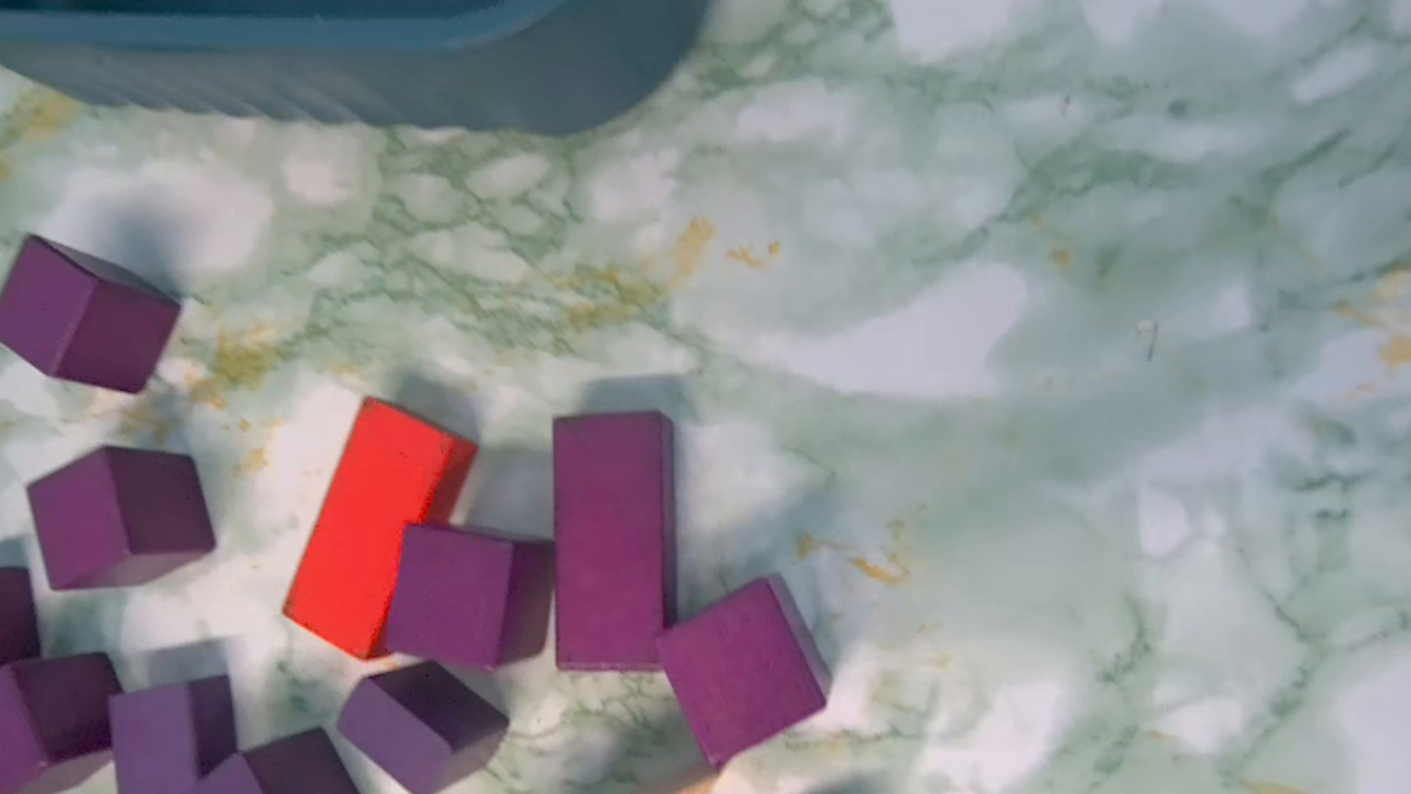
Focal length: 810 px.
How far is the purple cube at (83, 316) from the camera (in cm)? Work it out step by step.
Real size ≈ 3.3 cm
Opposite edges: (57, 378), (107, 261)
Size in pixels = √((107 - 57)² + (378 - 261)²) = 127 px
Distance from the camera = focal length · real size / size in pixels = 810 · 3.3 / 127 = 21.0 cm
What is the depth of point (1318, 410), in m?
0.181
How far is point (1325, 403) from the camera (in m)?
0.181
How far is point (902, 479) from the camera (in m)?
0.199
